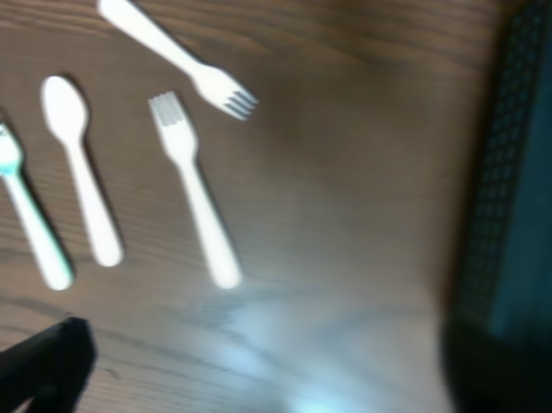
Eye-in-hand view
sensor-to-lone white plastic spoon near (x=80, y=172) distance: 303 millimeters.
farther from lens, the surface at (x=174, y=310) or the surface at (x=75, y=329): The surface at (x=174, y=310).
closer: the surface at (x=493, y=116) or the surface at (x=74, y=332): The surface at (x=74, y=332).
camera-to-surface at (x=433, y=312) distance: 293 millimeters.
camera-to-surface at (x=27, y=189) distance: 307 millimeters.
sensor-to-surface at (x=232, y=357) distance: 300 millimeters.
